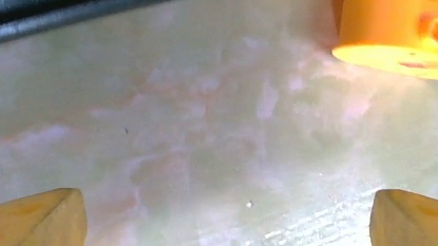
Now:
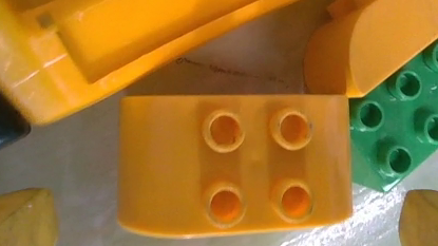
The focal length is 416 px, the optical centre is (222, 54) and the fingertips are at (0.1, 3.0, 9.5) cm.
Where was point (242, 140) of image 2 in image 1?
out of view
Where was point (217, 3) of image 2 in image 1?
out of view
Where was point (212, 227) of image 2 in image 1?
[427, 46]
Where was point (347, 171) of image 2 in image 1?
out of view
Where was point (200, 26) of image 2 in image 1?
out of view
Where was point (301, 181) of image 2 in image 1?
out of view
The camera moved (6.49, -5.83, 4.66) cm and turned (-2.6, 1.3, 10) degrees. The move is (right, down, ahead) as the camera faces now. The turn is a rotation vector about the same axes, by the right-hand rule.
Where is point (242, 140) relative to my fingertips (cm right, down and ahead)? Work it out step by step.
In image 1: out of view, so can't triangulate
Estimated depth ≈ 9.3 cm
Right of the camera = (x - centre x) * depth / focal length = (242 - 222) * 9.3 / 416 = 0.4 cm
Down from the camera = (y - centre y) * depth / focal length = (140 - 54) * 9.3 / 416 = 1.9 cm
Offset = (right, down, depth) - fingertips = (0.4, 1.9, 9.3) - (0.1, 3.0, 9.5) = (0.3, -1.1, -0.2) cm
Between the fingers? yes
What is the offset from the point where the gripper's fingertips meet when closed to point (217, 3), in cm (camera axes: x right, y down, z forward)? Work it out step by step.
In image 1: out of view, so can't triangulate
Estimated depth ≈ 10.0 cm
Right of the camera = (x - centre x) * depth / focal length = (217 - 222) * 10.0 / 416 = -0.1 cm
Down from the camera = (y - centre y) * depth / focal length = (3 - 54) * 10.0 / 416 = -1.2 cm
Offset = (right, down, depth) - fingertips = (-0.1, -1.2, 10.0) - (0.1, 3.0, 9.5) = (-0.2, -4.2, 0.5) cm
Between the fingers? no
